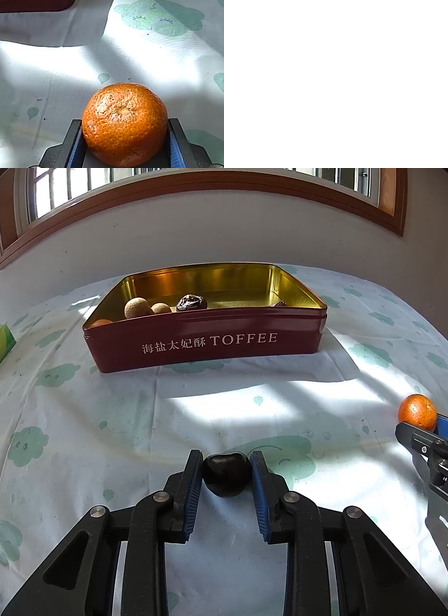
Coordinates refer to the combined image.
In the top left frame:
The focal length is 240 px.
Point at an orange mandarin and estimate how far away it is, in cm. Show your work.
Location: (125, 125)
Opposite edges: (82, 125), (168, 125)
Size in pixels = 168 - 82 = 86 px
Actual size ≈ 3.9 cm
Distance from the camera = focal length · actual size / size in pixels = 240 · 3.9 / 86 = 10.9 cm
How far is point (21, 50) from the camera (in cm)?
17.0
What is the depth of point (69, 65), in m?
0.159
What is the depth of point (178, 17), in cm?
18.8
